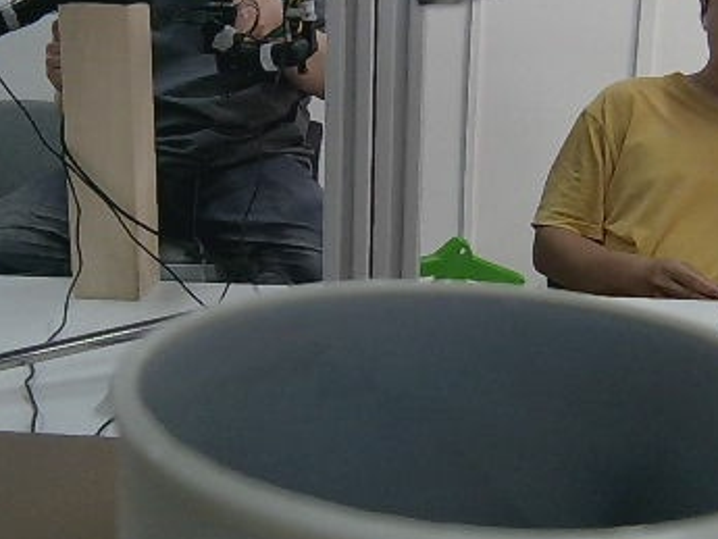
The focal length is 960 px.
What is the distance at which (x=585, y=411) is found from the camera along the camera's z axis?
14.2cm

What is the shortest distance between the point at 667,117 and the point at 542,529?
1553mm

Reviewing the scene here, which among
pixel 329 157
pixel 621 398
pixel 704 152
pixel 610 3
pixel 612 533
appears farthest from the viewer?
pixel 610 3

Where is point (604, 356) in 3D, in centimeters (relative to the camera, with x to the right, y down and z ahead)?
(3.6, 1.3, 14.3)

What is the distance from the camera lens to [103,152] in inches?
49.53

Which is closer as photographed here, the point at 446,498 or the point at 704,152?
the point at 446,498

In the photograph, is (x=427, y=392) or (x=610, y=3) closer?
(x=427, y=392)

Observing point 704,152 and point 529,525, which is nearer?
point 529,525

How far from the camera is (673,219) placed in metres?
1.515

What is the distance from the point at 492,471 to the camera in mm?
144

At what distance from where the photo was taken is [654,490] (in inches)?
5.49

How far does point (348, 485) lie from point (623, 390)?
0.139 ft

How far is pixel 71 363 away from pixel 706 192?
99.7 cm

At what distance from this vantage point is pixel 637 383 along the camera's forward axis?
142 mm

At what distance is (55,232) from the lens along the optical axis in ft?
4.808

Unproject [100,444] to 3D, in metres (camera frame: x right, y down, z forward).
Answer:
(-0.181, 0.122, 0.685)

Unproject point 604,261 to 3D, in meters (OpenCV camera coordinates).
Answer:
(0.391, -0.014, 1.538)

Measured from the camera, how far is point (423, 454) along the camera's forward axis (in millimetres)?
143

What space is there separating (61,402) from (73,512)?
0.409 metres

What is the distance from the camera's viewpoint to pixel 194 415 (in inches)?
4.89

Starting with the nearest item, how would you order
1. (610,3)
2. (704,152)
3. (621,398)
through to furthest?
1. (621,398)
2. (704,152)
3. (610,3)

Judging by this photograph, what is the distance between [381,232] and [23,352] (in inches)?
22.57
